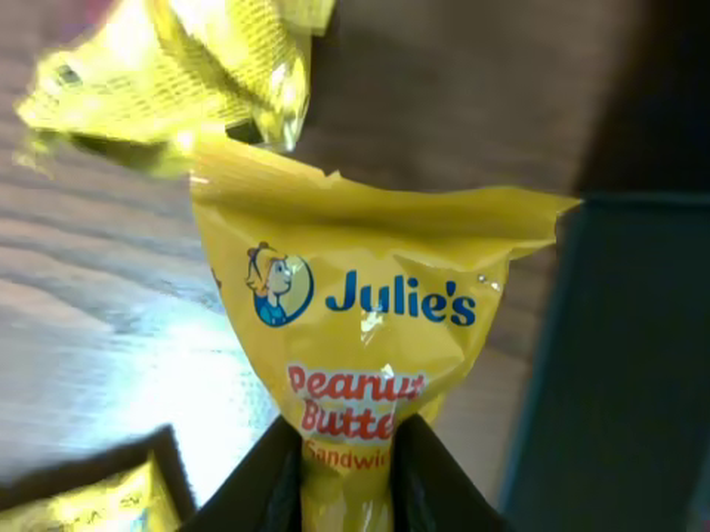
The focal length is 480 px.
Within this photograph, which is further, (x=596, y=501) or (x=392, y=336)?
(x=596, y=501)

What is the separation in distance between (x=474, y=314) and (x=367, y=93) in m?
0.11

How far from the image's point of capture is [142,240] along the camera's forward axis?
16.5cm

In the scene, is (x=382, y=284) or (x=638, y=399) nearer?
(x=382, y=284)

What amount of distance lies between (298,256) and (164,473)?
5.53 inches

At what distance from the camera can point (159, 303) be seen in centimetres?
16.9

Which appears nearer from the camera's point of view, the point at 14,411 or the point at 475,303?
the point at 475,303

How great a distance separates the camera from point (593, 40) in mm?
170

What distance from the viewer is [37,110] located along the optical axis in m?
0.12

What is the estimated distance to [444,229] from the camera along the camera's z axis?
9.6 centimetres

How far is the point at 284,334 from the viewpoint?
0.260 feet

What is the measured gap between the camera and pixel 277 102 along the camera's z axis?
145 millimetres

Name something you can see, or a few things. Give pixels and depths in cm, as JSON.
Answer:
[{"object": "yellow peanut butter packet", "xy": [358, 325], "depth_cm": 7.8}]

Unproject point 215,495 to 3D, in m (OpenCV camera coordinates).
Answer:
(-0.018, 0.030, 0.062)

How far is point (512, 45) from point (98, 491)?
209 millimetres

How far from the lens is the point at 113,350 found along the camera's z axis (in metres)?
0.17

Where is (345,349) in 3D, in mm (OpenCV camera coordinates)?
(-2, 13, 78)

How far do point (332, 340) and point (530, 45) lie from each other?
0.470ft
